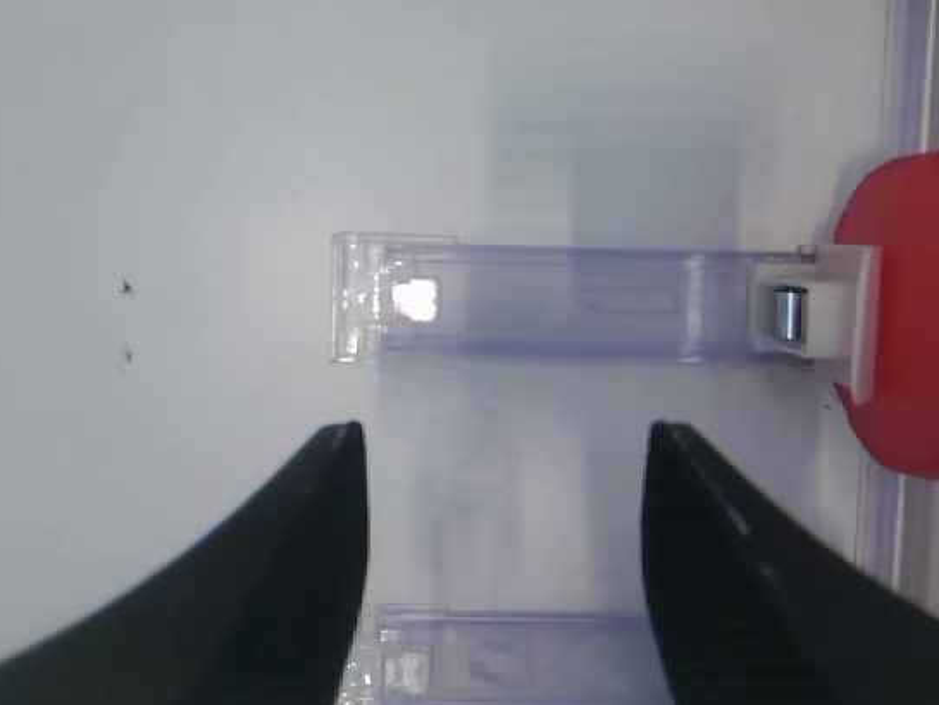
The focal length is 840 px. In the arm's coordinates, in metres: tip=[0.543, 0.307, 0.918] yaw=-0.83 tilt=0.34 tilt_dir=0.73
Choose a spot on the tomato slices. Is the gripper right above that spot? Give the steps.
Tomato slices: at (927, 343)
Where the gripper would land: (497, 335)
Error right in the image ≈ 0.098 m
Error up in the image ≈ 0.007 m
Image right, in the arm's axes = (cos(yaw), sin(yaw)) = (cos(-0.83), sin(-0.83)) = (0.675, -0.738)
Image up, in the arm's axes = (-sin(yaw), cos(yaw)) = (0.738, 0.675)
Move = error right × image right + error up × image up = 0.098 × (0.675, -0.738) + 0.007 × (0.738, 0.675) = (0.071, -0.068) m
Goal = tip + move = (0.543, 0.307) + (0.071, -0.068) = (0.614, 0.239) m
Length of the move = √(0.071² + (-0.068)²) = 0.098 m
Lined up (within 0.02 m)? 0.098 ≥ 0.02, so no
